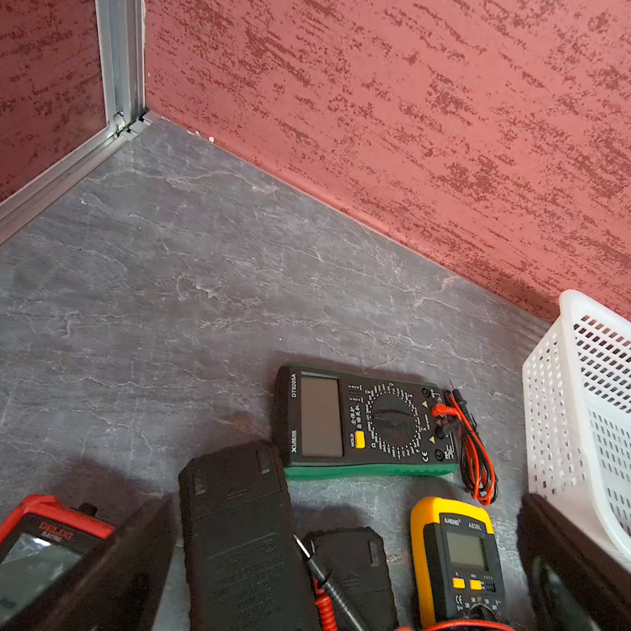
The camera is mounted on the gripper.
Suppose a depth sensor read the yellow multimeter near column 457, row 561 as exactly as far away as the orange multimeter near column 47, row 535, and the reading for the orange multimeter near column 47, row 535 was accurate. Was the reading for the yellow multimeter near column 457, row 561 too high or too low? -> too low
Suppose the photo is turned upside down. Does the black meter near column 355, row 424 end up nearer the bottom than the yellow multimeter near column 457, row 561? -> yes
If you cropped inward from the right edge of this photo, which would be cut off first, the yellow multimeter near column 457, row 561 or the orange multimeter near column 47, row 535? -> the yellow multimeter
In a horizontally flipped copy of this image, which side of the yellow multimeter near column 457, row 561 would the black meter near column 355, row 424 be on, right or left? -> right
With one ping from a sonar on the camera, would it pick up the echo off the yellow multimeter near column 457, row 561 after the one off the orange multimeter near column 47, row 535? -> yes
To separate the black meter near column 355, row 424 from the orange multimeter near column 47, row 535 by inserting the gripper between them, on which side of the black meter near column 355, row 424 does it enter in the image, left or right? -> left
